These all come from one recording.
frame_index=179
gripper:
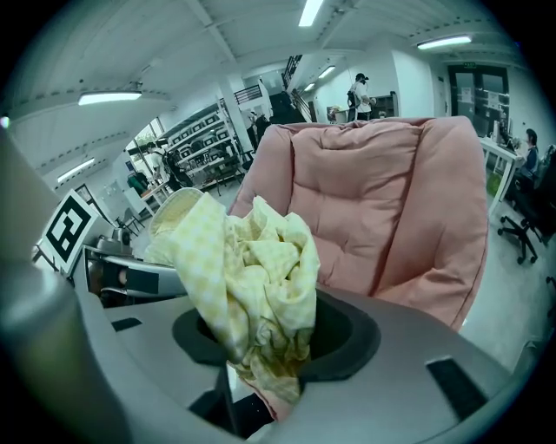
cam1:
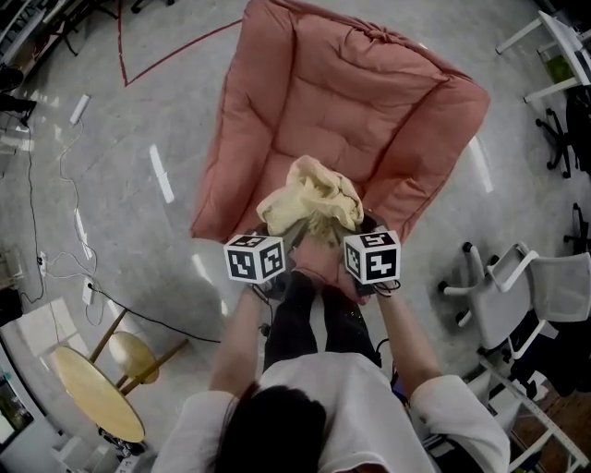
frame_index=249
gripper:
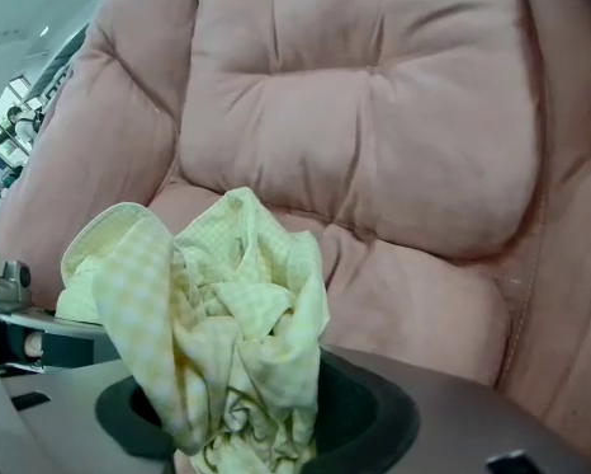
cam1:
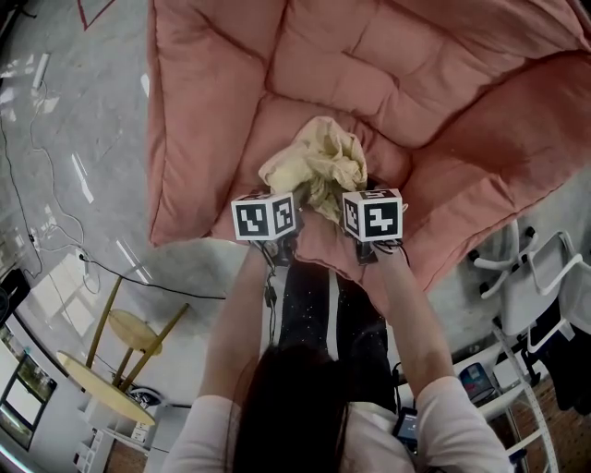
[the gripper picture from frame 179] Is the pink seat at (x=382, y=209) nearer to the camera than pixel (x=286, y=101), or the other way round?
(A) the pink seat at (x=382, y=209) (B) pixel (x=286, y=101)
(A) the pink seat at (x=382, y=209)
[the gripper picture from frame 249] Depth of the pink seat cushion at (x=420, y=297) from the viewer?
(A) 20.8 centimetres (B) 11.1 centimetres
(B) 11.1 centimetres
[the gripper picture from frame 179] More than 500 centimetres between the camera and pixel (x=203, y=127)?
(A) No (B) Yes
(A) No
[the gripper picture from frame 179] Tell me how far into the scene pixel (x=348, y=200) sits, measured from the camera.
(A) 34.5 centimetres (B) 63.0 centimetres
(A) 34.5 centimetres
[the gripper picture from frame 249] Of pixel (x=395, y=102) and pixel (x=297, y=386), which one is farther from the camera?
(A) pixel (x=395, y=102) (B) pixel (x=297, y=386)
(A) pixel (x=395, y=102)
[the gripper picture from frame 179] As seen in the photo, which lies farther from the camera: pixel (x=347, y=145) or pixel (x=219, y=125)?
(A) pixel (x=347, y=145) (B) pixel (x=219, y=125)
(B) pixel (x=219, y=125)
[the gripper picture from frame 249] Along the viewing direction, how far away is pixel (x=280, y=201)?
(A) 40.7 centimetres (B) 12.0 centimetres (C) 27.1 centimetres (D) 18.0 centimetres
(D) 18.0 centimetres
